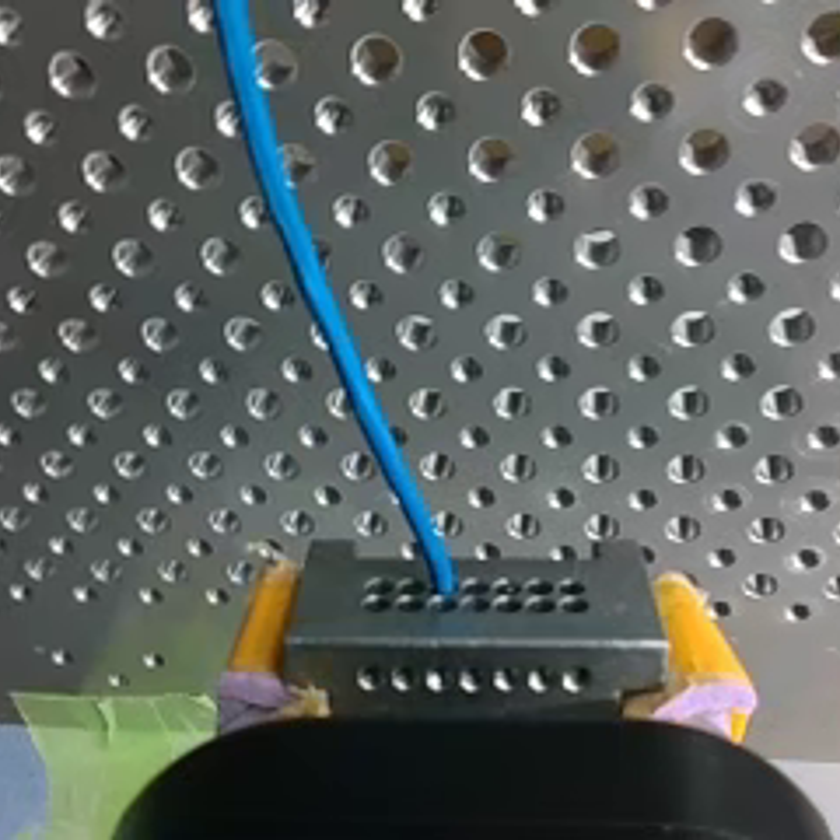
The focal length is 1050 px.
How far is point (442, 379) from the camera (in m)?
0.24
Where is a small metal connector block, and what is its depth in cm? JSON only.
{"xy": [544, 642], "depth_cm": 11.1}
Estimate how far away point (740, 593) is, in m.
0.28
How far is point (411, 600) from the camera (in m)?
0.12
